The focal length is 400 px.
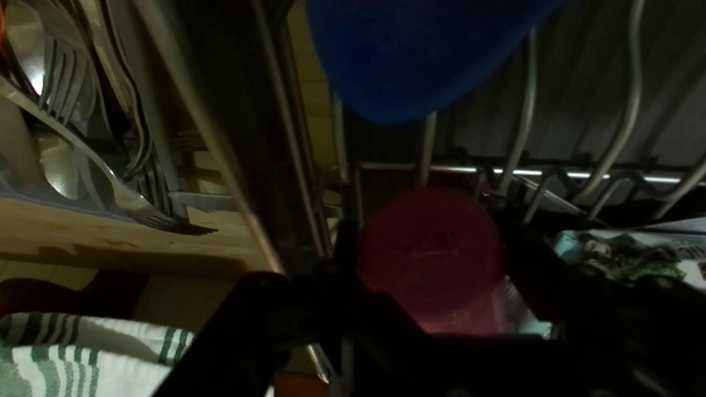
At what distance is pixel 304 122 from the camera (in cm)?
15.9

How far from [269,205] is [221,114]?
4.5 cm

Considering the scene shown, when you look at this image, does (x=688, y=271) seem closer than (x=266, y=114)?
No

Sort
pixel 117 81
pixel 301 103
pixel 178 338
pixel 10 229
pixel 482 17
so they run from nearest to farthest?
pixel 482 17, pixel 301 103, pixel 117 81, pixel 178 338, pixel 10 229

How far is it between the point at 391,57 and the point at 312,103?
0.141 meters

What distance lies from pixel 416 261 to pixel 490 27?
0.081m

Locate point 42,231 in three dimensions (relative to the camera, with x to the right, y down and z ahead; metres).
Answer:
(-0.337, 0.034, 0.436)

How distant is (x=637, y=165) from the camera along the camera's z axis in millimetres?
201

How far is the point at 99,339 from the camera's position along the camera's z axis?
311mm

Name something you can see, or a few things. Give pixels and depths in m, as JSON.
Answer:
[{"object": "magenta cup", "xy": [429, 250], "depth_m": 0.151}]

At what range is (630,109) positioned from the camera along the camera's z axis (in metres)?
0.174

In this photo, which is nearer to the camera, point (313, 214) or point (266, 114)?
point (266, 114)

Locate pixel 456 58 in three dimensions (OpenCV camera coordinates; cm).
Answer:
(2.8, -4.0, 11.3)

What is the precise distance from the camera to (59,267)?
502 millimetres

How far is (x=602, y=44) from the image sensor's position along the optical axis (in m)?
0.158

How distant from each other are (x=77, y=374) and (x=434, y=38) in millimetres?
349

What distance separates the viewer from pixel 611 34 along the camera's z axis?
0.509ft

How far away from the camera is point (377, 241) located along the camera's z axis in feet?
0.509
